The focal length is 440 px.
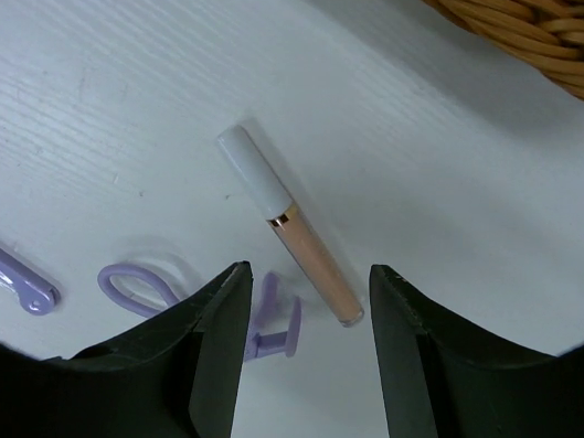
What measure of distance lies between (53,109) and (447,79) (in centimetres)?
15.5

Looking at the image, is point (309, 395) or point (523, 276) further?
point (309, 395)

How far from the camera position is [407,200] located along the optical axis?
0.613 ft

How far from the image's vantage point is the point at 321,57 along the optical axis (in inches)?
6.43

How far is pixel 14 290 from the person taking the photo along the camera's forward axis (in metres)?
0.204

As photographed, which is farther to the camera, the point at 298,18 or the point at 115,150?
the point at 115,150

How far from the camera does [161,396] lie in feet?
0.220

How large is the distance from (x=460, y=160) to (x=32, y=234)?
18.8 centimetres

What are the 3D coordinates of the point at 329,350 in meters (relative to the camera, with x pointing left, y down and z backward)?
(-0.019, 0.066, -0.221)

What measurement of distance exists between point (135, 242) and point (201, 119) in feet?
0.210

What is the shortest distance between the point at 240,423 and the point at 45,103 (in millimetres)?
185

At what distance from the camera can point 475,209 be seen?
0.619 ft

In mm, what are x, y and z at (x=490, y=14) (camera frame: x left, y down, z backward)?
(-49, -50, -104)

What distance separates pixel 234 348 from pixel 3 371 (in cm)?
8.8

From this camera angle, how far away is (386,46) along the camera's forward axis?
162mm

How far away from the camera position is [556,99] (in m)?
0.169

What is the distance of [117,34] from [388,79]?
10.3cm

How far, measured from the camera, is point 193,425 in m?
0.083

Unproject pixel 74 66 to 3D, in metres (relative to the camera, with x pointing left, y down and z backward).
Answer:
(0.082, -0.058, -0.165)

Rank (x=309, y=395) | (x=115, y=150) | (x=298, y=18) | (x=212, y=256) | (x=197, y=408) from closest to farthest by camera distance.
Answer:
(x=197, y=408), (x=298, y=18), (x=115, y=150), (x=212, y=256), (x=309, y=395)

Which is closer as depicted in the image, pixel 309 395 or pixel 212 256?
pixel 212 256

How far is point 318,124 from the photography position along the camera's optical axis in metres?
0.174

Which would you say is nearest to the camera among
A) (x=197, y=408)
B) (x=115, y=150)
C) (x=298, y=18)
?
(x=197, y=408)
